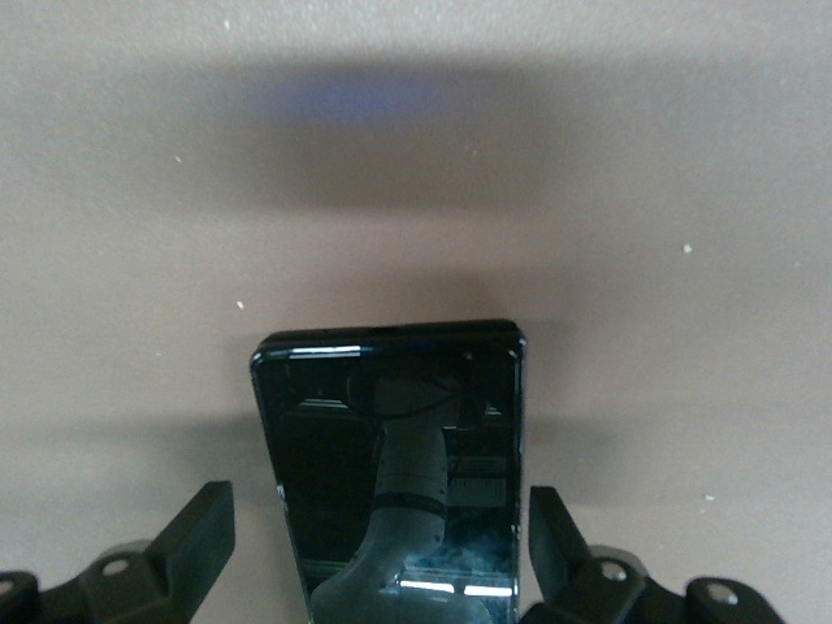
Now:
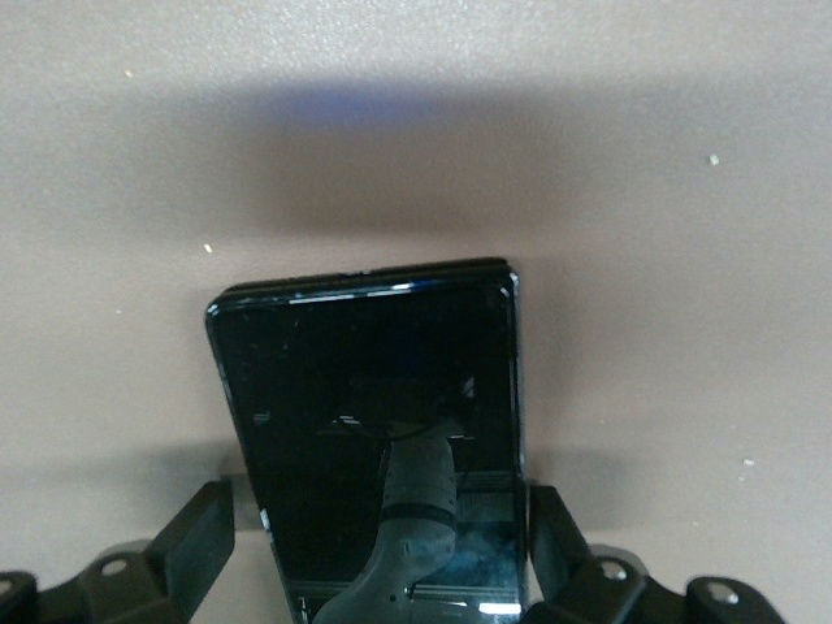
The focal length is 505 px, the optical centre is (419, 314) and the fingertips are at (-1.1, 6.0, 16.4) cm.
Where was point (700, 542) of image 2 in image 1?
[691, 523]
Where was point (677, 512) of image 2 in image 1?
[668, 492]
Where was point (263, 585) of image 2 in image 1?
[276, 556]
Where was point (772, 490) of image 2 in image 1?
[761, 475]
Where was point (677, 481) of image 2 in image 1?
[668, 462]
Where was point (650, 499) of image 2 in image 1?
[641, 478]
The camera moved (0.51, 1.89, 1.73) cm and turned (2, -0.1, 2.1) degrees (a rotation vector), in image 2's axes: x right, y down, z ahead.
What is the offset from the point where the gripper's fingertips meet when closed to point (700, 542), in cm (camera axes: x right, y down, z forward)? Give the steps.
In image 1: (691, 523)
Lens distortion: small
Corrected for the turn = (691, 523) rotated by (-2, 0.1, -2.1) degrees = (704, 534)
Parallax in y = 534 - 542 = -8 px, too small to triangulate
Depth by eye ≈ 15.4 cm
Right of the camera ≈ 8.7 cm
Down from the camera ≈ 7.1 cm
Offset = (right, down, depth) - fingertips = (8.7, 7.1, 15.4) - (-1.1, 6.0, 16.4) = (9.8, 1.1, -1.0) cm
Between the fingers? no
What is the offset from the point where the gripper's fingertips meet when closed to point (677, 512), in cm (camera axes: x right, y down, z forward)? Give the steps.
In image 1: (668, 492)
Lens distortion: small
Corrected for the turn = (668, 492) rotated by (-2, 0.1, -2.1) degrees = (679, 503)
Parallax in y = 503 - 512 = -9 px, too small to triangulate
Depth by eye ≈ 14.9 cm
Right of the camera = (x - centre x) × depth / focal length = (677 - 419) × 14.9 / 505 = 7.6 cm
Down from the camera = (y - centre y) × depth / focal length = (512 - 314) × 14.9 / 505 = 5.8 cm
Offset = (right, down, depth) - fingertips = (7.6, 5.8, 14.9) - (-1.1, 6.0, 16.4) = (8.7, -0.2, -1.5) cm
Between the fingers? no
